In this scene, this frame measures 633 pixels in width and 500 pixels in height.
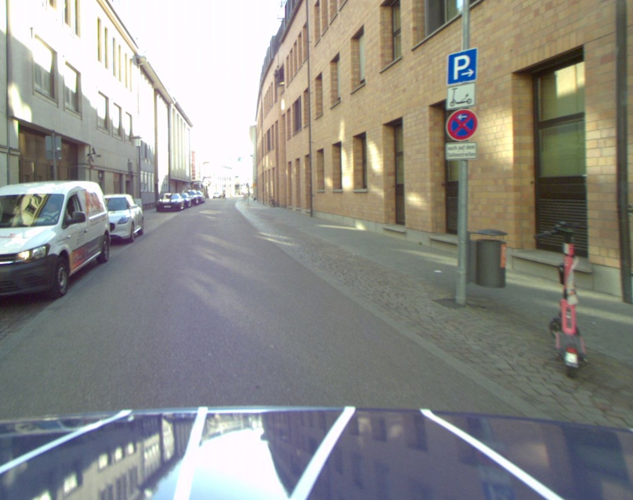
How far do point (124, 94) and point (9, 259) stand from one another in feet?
79.6

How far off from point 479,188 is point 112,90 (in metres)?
21.3

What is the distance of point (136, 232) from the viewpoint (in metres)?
13.0

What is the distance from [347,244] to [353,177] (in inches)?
164

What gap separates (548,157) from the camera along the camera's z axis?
8.74 m

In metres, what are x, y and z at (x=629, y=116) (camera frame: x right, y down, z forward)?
(3.71, -1.72, 6.40)

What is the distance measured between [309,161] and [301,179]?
161 cm

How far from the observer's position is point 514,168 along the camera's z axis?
341 inches

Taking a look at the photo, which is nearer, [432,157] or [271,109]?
[432,157]

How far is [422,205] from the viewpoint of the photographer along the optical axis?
1205 cm

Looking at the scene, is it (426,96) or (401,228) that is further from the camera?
(401,228)

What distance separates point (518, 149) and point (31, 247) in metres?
8.23

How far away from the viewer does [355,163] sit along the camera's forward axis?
56.6ft

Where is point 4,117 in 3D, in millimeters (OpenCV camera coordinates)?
(-9054, -3755, 10518)

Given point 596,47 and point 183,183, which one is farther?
point 183,183

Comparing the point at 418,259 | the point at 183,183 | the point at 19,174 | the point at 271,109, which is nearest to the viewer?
the point at 418,259

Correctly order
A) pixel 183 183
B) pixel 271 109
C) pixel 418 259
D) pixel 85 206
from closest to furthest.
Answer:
pixel 85 206 < pixel 418 259 < pixel 271 109 < pixel 183 183

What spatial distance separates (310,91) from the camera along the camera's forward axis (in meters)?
23.2

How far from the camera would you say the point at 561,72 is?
784cm

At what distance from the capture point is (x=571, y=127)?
312 inches

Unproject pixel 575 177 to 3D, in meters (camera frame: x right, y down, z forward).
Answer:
(3.91, -1.22, 8.11)

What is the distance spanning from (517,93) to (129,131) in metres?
25.2

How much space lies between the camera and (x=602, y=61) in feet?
22.3
